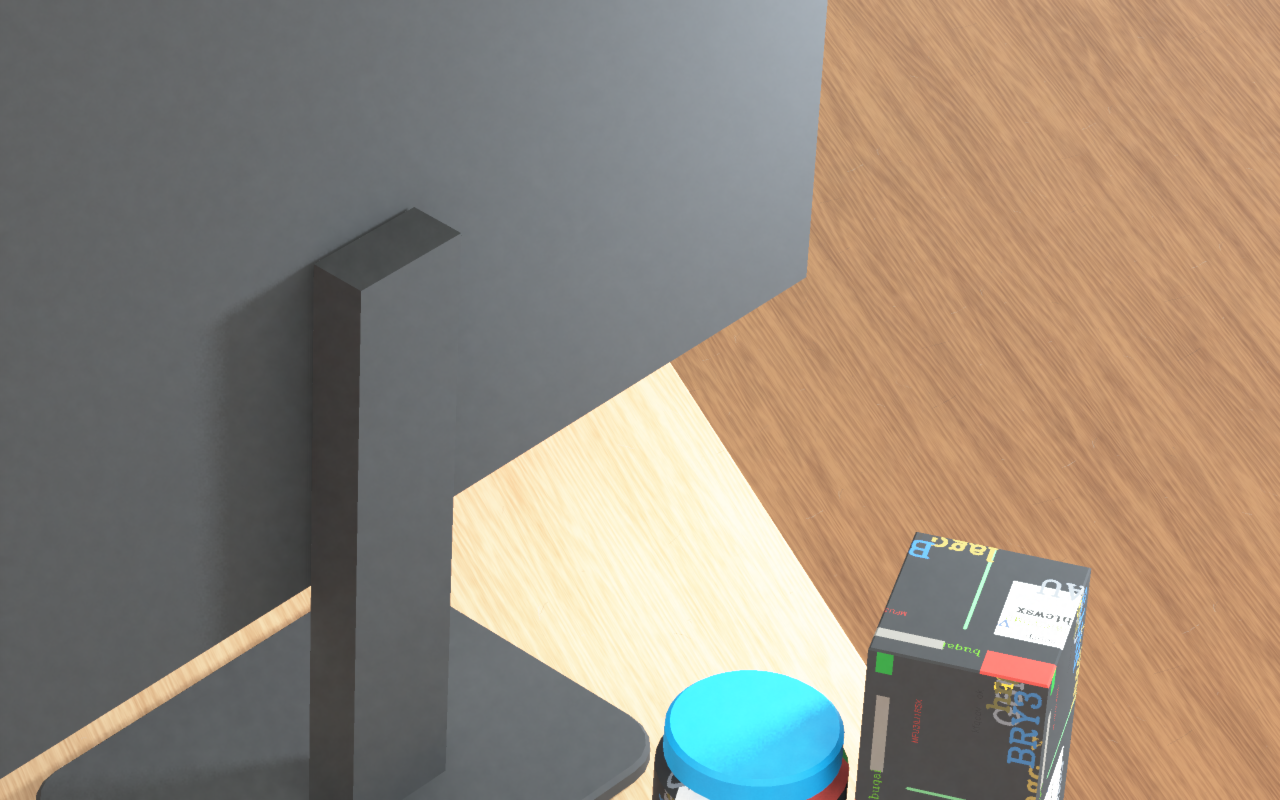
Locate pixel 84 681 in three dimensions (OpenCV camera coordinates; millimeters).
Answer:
(-211, 107, 2010)

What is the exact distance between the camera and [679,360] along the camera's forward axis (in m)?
3.922

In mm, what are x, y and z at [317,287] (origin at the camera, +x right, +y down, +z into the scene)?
(-123, -43, 2008)

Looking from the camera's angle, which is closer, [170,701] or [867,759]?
[867,759]

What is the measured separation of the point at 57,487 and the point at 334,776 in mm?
249

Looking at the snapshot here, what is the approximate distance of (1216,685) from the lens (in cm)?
364.2

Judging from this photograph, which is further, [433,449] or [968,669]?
[433,449]

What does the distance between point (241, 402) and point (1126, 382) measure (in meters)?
1.983

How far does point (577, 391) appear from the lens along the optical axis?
7.173ft

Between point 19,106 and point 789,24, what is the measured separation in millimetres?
454

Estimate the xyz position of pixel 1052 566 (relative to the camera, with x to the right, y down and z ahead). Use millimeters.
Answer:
(156, 63, 2001)

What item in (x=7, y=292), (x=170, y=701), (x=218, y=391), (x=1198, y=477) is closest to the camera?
(x=7, y=292)

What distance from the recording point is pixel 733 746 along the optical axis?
200.4 centimetres

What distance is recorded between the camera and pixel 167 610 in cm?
203.1

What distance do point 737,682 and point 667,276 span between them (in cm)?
23.2

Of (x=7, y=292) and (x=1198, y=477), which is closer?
(x=7, y=292)

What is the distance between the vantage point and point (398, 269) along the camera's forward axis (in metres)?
2.003

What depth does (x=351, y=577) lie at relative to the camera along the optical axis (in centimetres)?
207.4

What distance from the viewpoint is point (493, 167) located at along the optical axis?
207.0cm

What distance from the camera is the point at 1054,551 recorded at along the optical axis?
375.5 cm

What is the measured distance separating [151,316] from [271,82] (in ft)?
0.318

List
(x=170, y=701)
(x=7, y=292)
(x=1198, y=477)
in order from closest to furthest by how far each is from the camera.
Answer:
(x=7, y=292), (x=170, y=701), (x=1198, y=477)

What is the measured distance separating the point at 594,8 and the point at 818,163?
2074 mm
